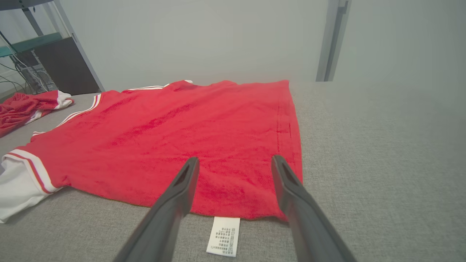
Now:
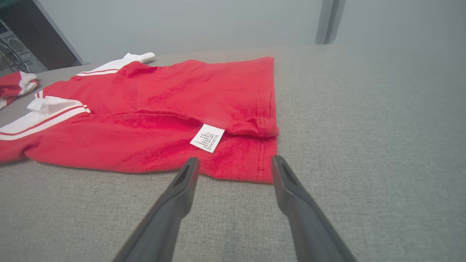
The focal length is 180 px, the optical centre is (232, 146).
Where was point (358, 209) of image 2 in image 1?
[381, 194]
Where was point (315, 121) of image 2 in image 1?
[331, 129]
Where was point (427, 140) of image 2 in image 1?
[429, 144]
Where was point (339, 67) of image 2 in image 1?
[344, 93]
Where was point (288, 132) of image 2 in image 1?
[309, 137]
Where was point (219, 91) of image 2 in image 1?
[244, 107]
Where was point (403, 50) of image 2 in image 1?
[395, 83]
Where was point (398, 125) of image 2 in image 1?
[402, 133]
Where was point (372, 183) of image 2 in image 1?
[389, 174]
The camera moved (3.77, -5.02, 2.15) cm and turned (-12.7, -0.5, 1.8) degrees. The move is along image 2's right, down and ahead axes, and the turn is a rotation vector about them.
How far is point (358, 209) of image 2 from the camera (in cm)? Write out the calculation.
In image 1: (381, 194)
Lens distortion: small
Corrected for the turn = (381, 194) rotated by (12.7, 0.5, -1.8) degrees = (380, 149)
Disparity in y = 149 - 209 = -60 px
Pixels from centre = 149 - 146 = 3 px
Depth = (focal length * move down - pixels from centre * move ahead) / disparity = (180 * (-5.02) - 3 * 2.15) / (-60) = (-903.6 - 6.45) / (-60) = -910.05 / (-60) = 15.2 cm
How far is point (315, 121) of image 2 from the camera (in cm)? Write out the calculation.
In image 1: (331, 129)
Lens distortion: small
Corrected for the turn = (331, 129) rotated by (12.7, 0.5, -1.8) degrees = (337, 84)
Disparity in y = 84 - 121 = -37 px
Pixels from centre = 84 - 146 = -62 px
Depth = (focal length * move down - pixels from centre * move ahead) / disparity = (180 * (-5.02) - (-62) * 2.15) / (-37) = (-903.6 - (-133.3)) / (-37) = -770.3 / (-37) = 20.8 cm
